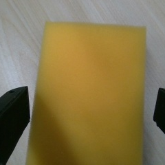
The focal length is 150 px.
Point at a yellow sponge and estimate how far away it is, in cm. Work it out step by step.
Pixel: (89, 93)
Edge pixels: (35, 93), (143, 96)
Apparent span = √((143 − 35)² + (96 − 93)²) = 108 px
Physical span ≈ 6.9 cm
Depth = focal length × physical span ÷ apparent span = 150 × 6.9 ÷ 108 = 9.6 cm
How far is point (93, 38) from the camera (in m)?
0.102
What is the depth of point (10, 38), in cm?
13.7
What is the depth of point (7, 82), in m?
0.131
